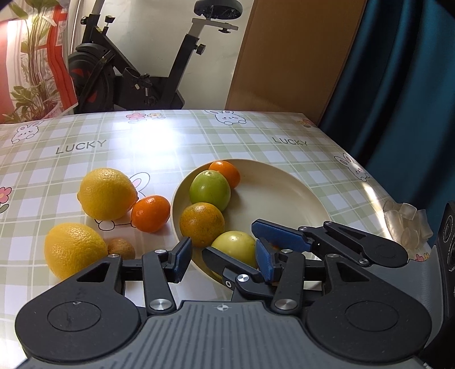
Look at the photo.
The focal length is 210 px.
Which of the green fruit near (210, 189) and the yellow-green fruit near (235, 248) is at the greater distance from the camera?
green fruit
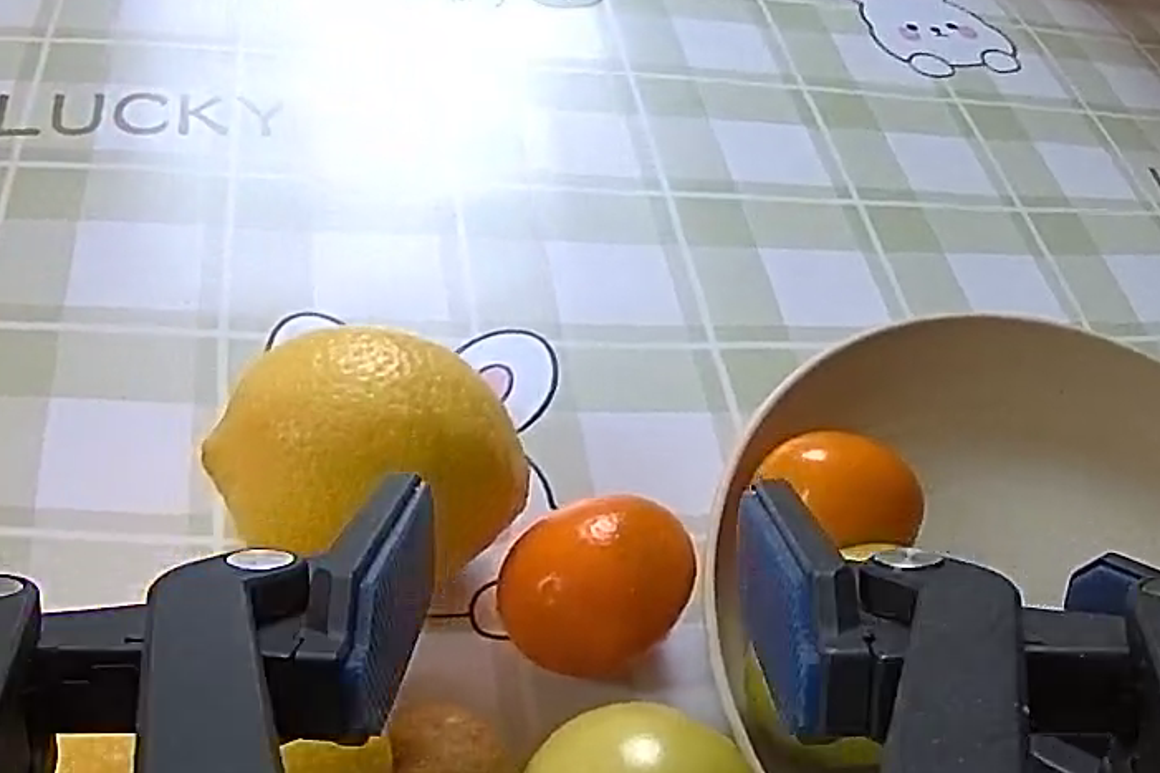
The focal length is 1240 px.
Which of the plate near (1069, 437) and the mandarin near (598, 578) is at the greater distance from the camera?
plate
